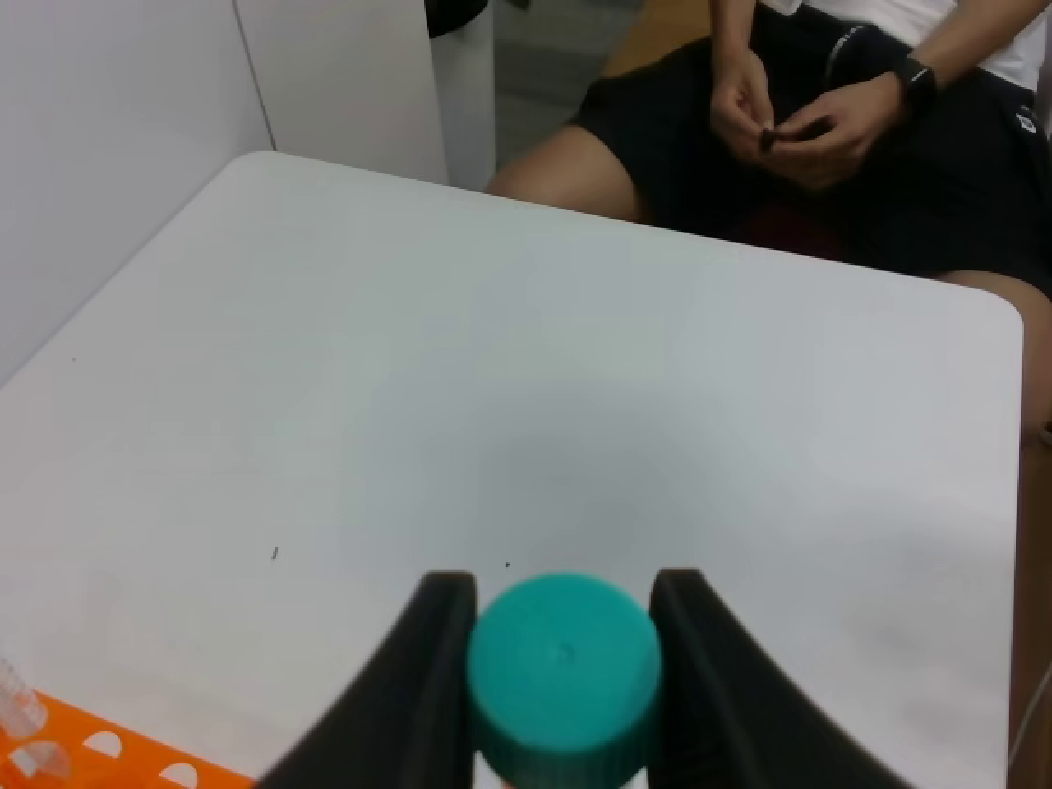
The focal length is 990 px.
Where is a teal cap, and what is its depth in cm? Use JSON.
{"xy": [566, 673], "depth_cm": 9.5}
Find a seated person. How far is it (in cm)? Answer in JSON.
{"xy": [789, 132], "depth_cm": 85.2}
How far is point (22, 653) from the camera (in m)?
0.47
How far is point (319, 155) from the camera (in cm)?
88.6
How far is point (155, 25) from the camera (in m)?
0.64
